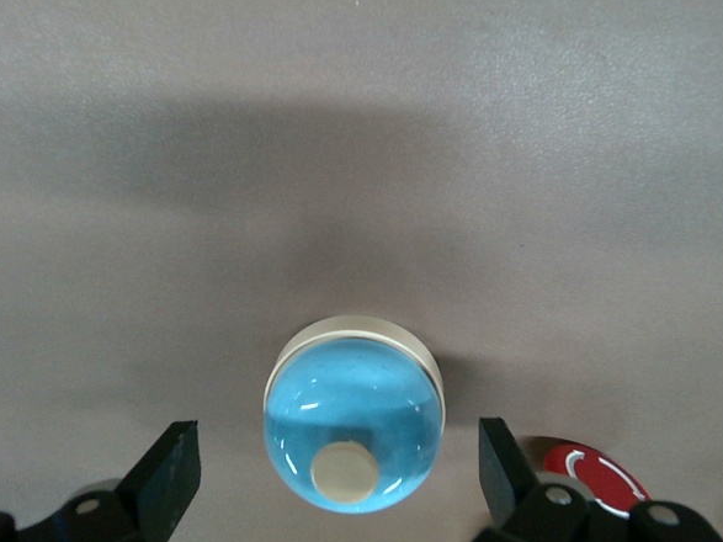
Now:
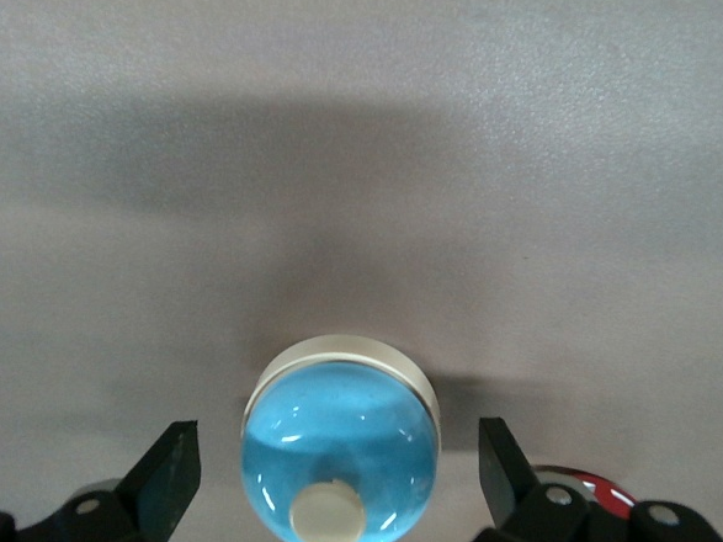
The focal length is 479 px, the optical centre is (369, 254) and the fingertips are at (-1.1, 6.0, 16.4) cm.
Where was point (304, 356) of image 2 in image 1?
[322, 333]
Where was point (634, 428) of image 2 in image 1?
[620, 402]
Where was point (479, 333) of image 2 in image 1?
[480, 314]
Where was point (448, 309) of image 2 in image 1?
[452, 292]
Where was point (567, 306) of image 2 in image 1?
[559, 290]
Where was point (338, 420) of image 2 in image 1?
[353, 390]
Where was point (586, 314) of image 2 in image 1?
[577, 297]
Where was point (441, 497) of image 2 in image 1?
[443, 467]
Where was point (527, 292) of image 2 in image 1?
[523, 277]
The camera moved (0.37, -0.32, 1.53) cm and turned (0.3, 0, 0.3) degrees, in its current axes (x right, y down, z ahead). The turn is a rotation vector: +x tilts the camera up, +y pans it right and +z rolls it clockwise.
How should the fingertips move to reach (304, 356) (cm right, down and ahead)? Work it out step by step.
Match in image 1: (322, 333)
Lens distortion: small
With the camera's turn undone = (322, 333) rotated by (-0.3, 0, -0.3) degrees = (322, 336)
Shift in y = 336 − 356 = -20 px
Pixels from centre = 336 − 254 = 82 px
Depth = (focal length × move down − pixels from centre × move ahead) / shift = (479 × (-0.32) − 82 × 1.53) / (-20) = (-153.28 − 125.46) / (-20) = -278.74 / (-20) = 13.9 cm
Right of the camera = (x − centre x) × depth / focal length = (304 − 369) × 13.9 / 479 = -1.9 cm
Down from the camera = (y − centre y) × depth / focal length = (356 − 254) × 13.9 / 479 = 3.0 cm
From the fingertips = (right, down, depth) − fingertips = (-1.9, 3.0, 13.9) − (-1.1, 6.0, 16.4) = (-0.8, -3.0, -2.5) cm
Between the fingers? no
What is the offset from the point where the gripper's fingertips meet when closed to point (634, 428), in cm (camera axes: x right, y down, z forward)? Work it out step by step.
Match in image 1: (620, 402)
Lens distortion: small
With the camera's turn undone = (620, 402) rotated by (-0.3, 0, -0.3) degrees = (621, 403)
Shift in y = 403 − 428 = -25 px
Pixels from centre = 403 − 254 = 149 px
Depth = (focal length × move down − pixels from centre × move ahead) / shift = (479 × (-0.32) − 149 × 1.53) / (-25) = (-153.28 − 227.97) / (-25) = -381.25 / (-25) = 15.2 cm
Right of the camera = (x − centre x) × depth / focal length = (634 − 369) × 15.2 / 479 = 8.4 cm
Down from the camera = (y − centre y) × depth / focal length = (428 − 254) × 15.2 / 479 = 5.5 cm
From the fingertips = (right, down, depth) − fingertips = (8.4, 5.5, 15.2) − (-1.1, 6.0, 16.4) = (9.5, -0.5, -1.2) cm
Between the fingers? no
